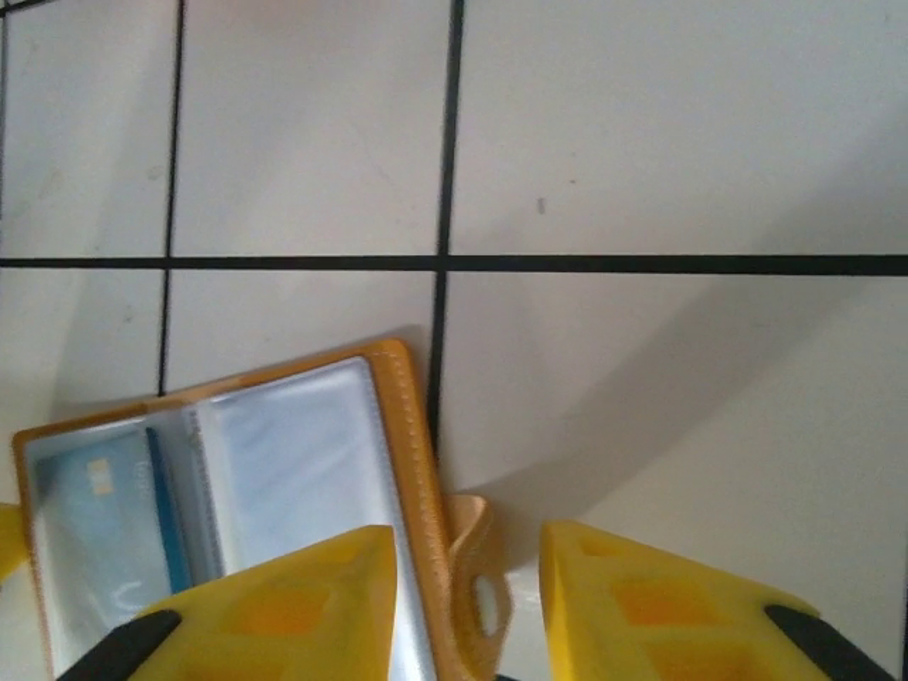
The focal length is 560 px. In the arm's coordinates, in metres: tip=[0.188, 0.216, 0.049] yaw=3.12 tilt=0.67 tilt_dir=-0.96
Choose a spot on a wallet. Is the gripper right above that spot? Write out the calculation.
Wallet: pixel (156, 497)
Where the gripper would land: (539, 502)
Offset right in the picture ≈ -0.114 m
Offset up in the picture ≈ -0.004 m
Picture right, in the arm's axes = (cos(yaw), sin(yaw)) = (cos(3.12), sin(3.12)) = (-1.000, 0.022)
Picture up, in the arm's axes = (-sin(yaw), cos(yaw)) = (-0.022, -1.000)
Move = offset right * picture right + offset up * picture up = -0.114 * (-1.000, 0.022) + (-0.004) * (-0.022, -1.000) = (0.114, 0.001) m
New position = tip + move = (0.188, 0.216) + (0.114, 0.001) = (0.302, 0.217) m
Distance to move = sqrt(0.114^2 + 0.001^2) = 0.114 m
Lined up (within 0.02 m)? 0.114 >= 0.02, so no
